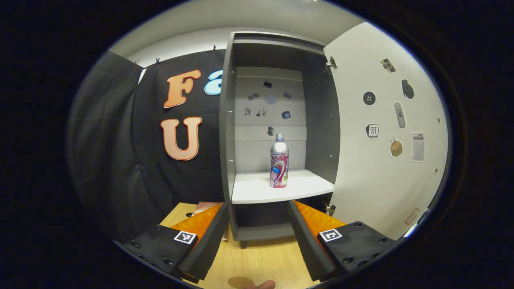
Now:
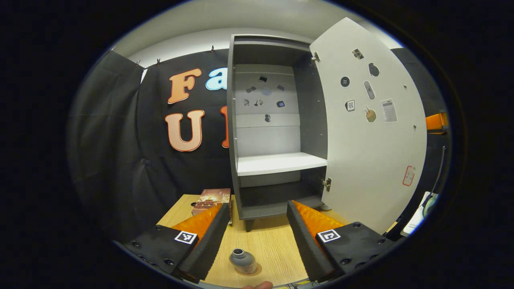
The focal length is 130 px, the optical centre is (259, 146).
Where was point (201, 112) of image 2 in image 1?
[198, 119]
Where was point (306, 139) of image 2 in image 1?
[312, 158]
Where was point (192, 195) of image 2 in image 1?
[188, 204]
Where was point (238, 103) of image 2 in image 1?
[238, 112]
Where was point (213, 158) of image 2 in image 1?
[210, 169]
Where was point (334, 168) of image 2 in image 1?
[341, 196]
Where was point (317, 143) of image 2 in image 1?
[325, 164]
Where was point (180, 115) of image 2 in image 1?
[176, 121]
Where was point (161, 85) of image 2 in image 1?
[158, 87]
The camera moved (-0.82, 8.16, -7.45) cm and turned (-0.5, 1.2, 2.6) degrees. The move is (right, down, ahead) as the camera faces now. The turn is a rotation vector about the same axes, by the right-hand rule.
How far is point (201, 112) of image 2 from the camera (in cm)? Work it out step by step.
In image 1: (198, 119)
Lens distortion: too large to triangulate
Estimated depth ≈ 80.1 cm
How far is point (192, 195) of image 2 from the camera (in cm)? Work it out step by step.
In image 1: (188, 204)
Lens distortion: too large to triangulate
Estimated depth ≈ 82.6 cm
